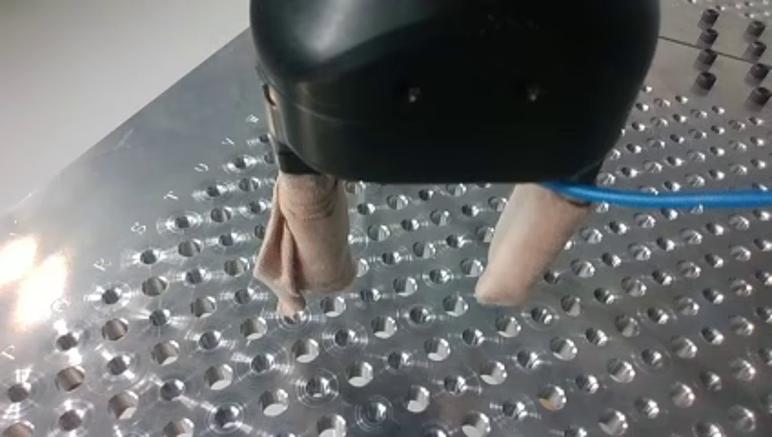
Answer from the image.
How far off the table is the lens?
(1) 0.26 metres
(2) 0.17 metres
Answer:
(2)
